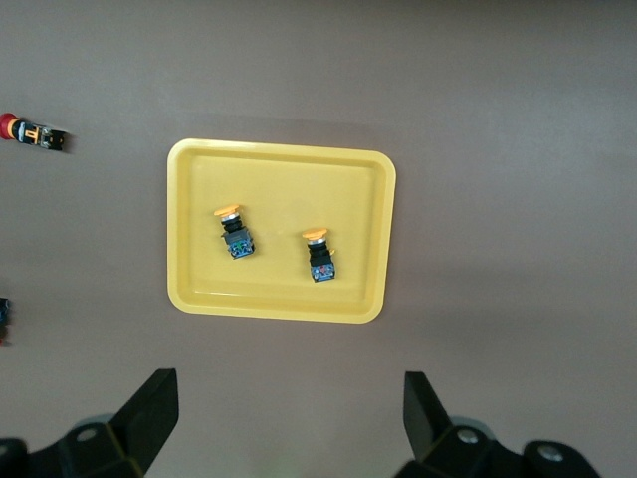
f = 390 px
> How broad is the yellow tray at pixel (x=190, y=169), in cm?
33.7 centimeters
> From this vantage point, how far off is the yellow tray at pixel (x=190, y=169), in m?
0.587 meters
